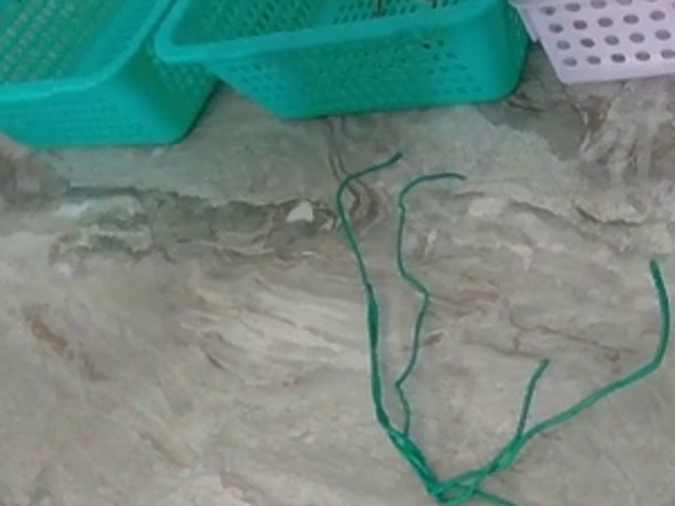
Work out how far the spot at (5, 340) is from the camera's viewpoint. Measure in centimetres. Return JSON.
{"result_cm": 65.5}
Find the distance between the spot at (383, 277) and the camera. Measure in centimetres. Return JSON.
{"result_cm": 52.4}
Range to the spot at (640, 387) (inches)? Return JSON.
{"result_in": 16.1}
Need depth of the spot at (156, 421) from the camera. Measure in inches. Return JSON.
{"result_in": 21.3}
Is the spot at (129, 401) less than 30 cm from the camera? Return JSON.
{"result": false}
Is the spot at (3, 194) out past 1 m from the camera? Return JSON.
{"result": false}
